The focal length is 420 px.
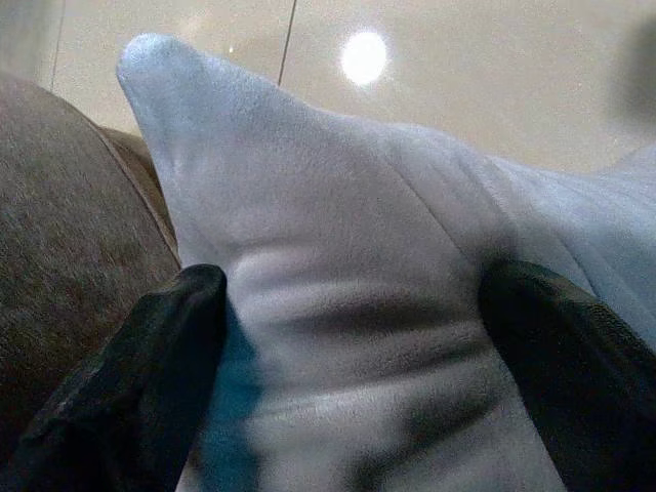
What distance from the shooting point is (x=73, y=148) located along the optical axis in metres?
0.25

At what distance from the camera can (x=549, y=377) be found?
77 millimetres

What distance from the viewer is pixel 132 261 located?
8.31 inches

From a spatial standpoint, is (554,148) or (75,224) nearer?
(75,224)

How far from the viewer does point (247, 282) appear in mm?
90

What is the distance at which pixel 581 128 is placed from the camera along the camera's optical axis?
0.982 feet

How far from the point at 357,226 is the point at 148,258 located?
17.2cm

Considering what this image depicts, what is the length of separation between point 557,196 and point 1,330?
0.18 metres

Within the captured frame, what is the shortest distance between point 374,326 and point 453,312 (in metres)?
0.02

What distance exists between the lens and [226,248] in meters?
0.09

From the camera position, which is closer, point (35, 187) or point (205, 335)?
point (205, 335)

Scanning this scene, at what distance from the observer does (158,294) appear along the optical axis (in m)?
0.08

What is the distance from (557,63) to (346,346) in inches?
12.91

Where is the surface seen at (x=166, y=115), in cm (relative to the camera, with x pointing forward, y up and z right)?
(8.9, 2.8, -3.5)

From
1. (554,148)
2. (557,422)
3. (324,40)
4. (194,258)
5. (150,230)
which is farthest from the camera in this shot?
(324,40)

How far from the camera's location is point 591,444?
6.7 centimetres

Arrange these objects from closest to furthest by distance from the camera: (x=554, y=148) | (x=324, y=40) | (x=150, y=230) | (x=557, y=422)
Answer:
(x=557, y=422), (x=150, y=230), (x=554, y=148), (x=324, y=40)

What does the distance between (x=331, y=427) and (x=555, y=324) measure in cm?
4.5

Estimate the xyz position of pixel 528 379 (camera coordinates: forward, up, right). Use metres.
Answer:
(0.082, -0.027, 0.039)

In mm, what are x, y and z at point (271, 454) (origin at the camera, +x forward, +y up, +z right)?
(83, -42, -12)

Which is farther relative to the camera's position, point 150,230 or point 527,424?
point 150,230

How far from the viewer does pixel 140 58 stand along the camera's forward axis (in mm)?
89

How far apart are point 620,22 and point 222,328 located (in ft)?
1.15
